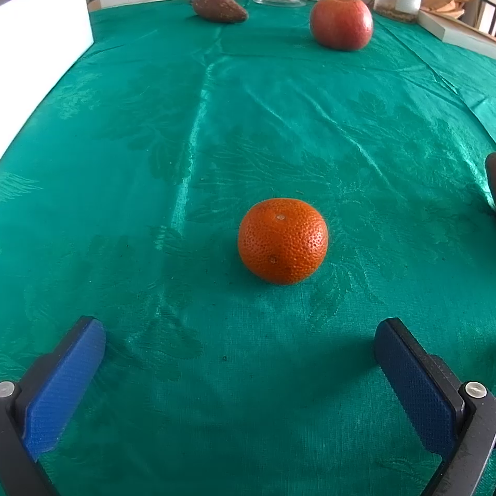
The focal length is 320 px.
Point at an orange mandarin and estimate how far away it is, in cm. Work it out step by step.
Location: (283, 241)
Opposite edges: (238, 236), (327, 246)
Span in pixels = sqrt((327 - 238)**2 + (246 - 236)**2) = 90 px
Physical span ~ 3.3 cm
Distance = focal length * physical span / span in pixels = 320 * 3.3 / 90 = 11.7 cm
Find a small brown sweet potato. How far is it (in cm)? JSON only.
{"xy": [218, 8], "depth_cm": 31.3}
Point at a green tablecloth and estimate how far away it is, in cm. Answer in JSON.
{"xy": [243, 119], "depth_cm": 19.4}
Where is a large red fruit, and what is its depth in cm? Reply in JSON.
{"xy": [341, 22], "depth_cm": 25.0}
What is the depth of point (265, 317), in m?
0.116
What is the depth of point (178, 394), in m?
0.098
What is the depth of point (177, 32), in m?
0.310
